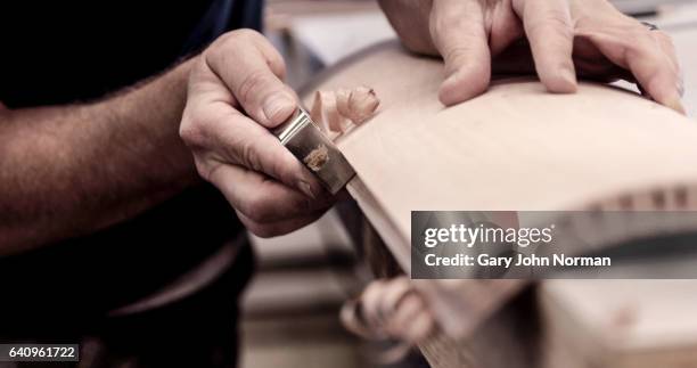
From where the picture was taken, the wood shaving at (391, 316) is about 54 centimetres away.
